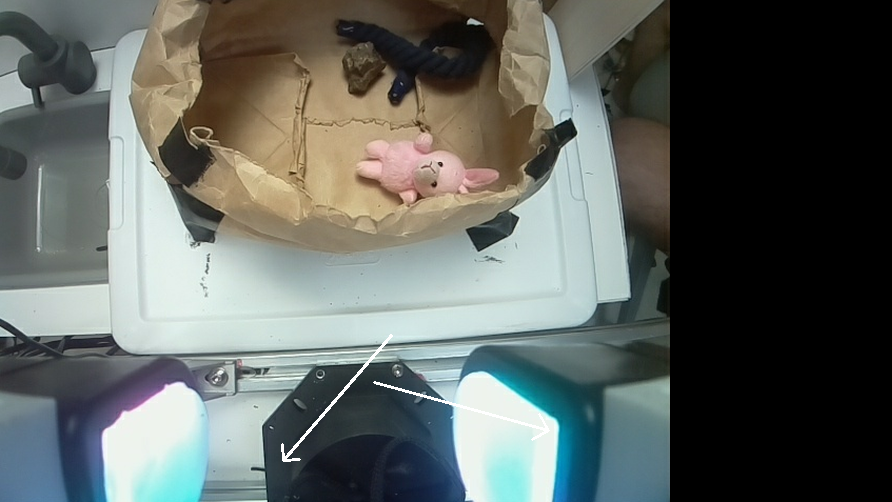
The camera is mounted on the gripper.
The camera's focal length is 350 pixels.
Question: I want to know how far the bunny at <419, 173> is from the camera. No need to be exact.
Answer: That's 257mm.

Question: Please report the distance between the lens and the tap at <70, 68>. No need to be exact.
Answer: Close to 292mm.

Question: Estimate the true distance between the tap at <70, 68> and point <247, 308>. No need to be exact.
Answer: It comes to 279mm.

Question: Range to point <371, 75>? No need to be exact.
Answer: 291mm.

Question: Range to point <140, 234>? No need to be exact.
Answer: Looks like 288mm.

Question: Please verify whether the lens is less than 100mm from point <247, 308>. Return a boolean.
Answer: False

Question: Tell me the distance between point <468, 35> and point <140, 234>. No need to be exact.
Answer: Best guess: 323mm.

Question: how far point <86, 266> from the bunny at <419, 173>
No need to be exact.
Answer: About 298mm, straight-line.

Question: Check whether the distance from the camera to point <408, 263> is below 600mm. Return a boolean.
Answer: True

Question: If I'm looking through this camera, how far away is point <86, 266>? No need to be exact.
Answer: Depth: 296mm.

